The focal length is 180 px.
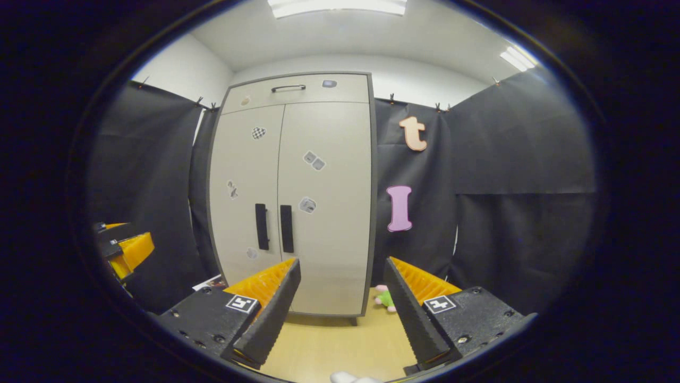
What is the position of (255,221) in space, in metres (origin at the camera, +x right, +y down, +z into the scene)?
(-0.229, 0.041, 0.465)

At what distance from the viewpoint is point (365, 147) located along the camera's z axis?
0.434 meters

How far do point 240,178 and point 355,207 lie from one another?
1.113 feet

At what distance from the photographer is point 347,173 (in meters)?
0.444

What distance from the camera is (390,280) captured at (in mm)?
118

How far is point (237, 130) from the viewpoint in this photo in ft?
1.416

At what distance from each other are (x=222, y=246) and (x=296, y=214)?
296 mm

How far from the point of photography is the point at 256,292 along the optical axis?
0.274 feet

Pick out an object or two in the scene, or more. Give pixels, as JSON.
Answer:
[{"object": "small pink-and-green soft toy", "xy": [383, 298]}]

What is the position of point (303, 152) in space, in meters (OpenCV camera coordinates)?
(-0.083, -0.166, 0.438)

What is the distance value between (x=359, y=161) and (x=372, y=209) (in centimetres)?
14.7

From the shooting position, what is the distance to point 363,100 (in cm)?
41.7

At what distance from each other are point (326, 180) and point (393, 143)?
0.700 m

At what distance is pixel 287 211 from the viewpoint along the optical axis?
457 mm

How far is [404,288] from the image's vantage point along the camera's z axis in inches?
3.51
